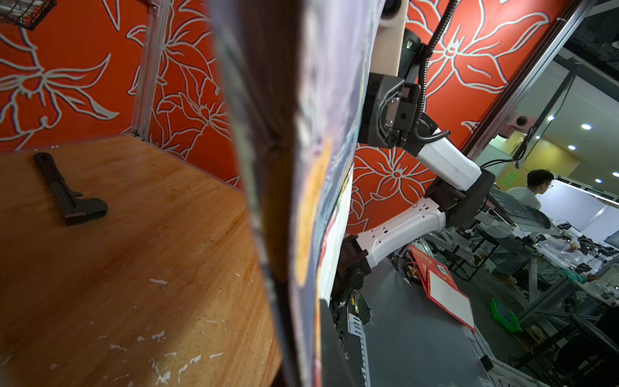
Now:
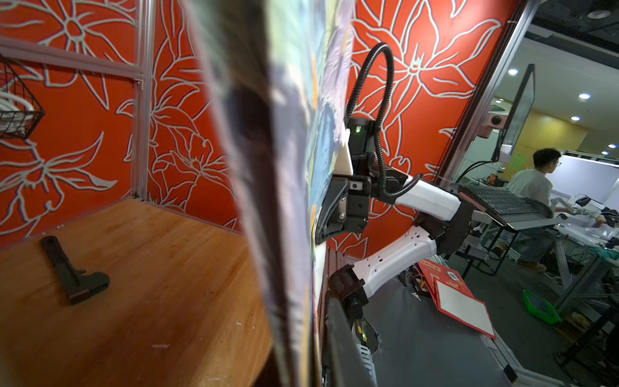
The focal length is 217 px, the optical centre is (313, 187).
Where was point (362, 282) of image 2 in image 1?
[365, 252]
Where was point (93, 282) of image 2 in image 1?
[91, 206]
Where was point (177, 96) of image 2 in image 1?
[195, 33]
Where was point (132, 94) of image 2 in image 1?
[146, 20]
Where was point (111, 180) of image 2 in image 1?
[112, 110]
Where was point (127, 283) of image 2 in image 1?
[125, 216]
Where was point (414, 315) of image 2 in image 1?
[403, 298]
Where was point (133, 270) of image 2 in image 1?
[132, 205]
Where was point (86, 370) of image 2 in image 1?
[81, 289]
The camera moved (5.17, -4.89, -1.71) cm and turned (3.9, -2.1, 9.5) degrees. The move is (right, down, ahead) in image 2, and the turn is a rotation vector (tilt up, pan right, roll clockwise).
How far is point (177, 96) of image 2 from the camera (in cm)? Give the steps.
Same point in image 1: (195, 33)
Lens distortion: small, but non-square pixels can throw off triangulation
Depth by eye ≈ 72.5 cm
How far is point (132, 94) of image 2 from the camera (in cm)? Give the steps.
Same point in image 1: (146, 20)
Lens distortion: small, but non-square pixels can throw off triangulation
Depth by eye ≈ 70.0 cm
